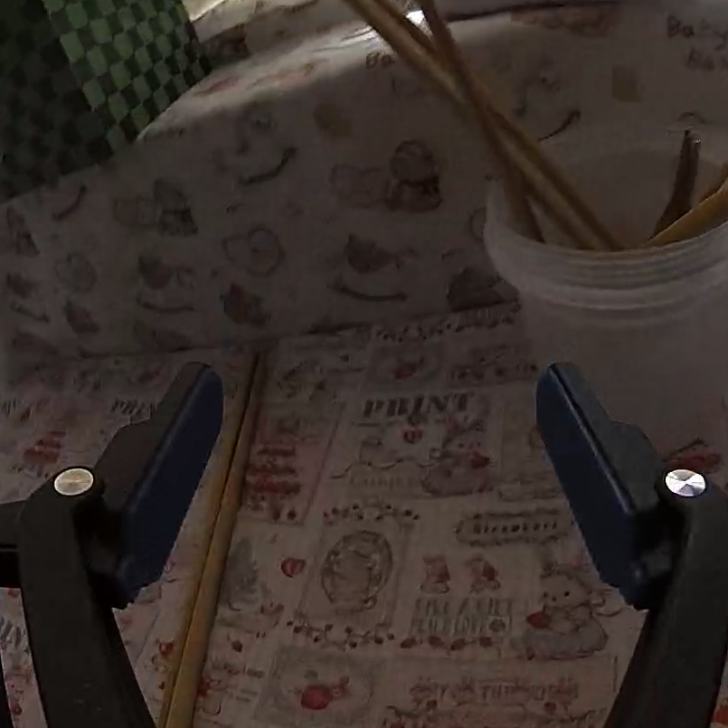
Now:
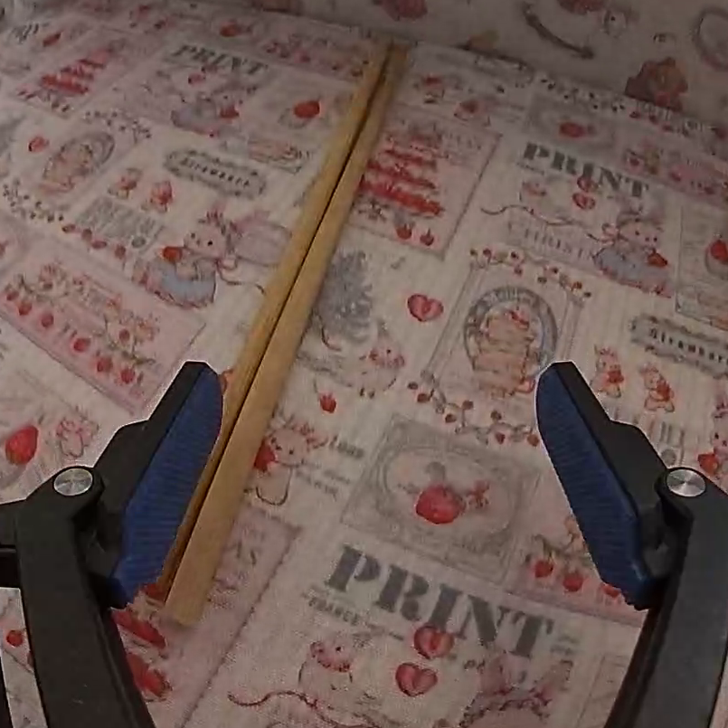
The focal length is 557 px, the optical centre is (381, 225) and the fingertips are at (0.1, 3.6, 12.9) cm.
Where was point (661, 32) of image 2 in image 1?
[445, 251]
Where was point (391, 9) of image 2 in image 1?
[249, 322]
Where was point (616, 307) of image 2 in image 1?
[442, 519]
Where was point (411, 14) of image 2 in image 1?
[264, 321]
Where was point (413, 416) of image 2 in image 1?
[292, 643]
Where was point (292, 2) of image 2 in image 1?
[181, 340]
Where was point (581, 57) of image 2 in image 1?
[399, 300]
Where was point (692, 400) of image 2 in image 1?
[518, 571]
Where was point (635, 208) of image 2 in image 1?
[460, 421]
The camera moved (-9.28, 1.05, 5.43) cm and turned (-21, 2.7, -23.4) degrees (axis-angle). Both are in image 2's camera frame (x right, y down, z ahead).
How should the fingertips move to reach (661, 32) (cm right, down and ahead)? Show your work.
Same point in image 1: (445, 251)
Lens distortion: too large to triangulate
Depth by eye ≈ 21.5 cm
Right of the camera ≈ 12.5 cm
Down from the camera ≈ -8.6 cm
Offset = (right, down, depth) - fingertips = (12.5, -8.6, 21.5) - (0.1, 3.6, 12.9) = (12.4, -12.2, 8.6) cm
Between the fingers? no
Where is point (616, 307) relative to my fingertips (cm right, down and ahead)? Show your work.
Same point in image 1: (442, 519)
Lens distortion: too large to triangulate
Depth by eye ≈ 16.5 cm
Right of the camera ≈ 7.5 cm
Down from the camera ≈ 2.6 cm
Offset = (right, down, depth) - fingertips = (7.5, 2.6, 16.5) - (0.1, 3.6, 12.9) = (7.4, -1.0, 3.6) cm
Between the fingers? no
